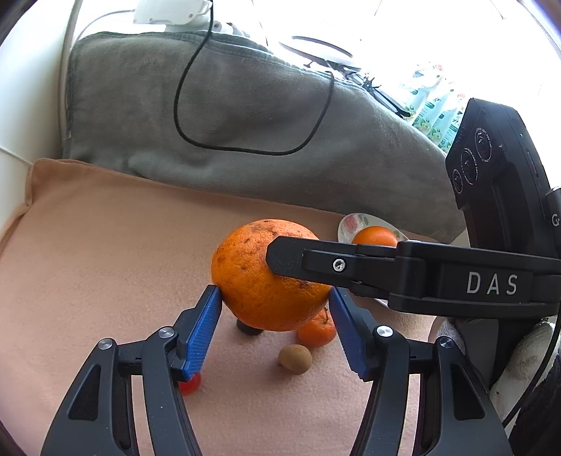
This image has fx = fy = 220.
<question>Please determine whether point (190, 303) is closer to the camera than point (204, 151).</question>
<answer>Yes.</answer>
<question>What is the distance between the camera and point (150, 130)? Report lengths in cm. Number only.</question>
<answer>21.4</answer>
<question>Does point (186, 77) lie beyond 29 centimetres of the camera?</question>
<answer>No.</answer>
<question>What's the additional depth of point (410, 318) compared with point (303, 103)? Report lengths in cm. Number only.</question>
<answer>3.4</answer>
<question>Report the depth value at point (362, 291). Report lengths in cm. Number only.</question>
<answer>7.6</answer>
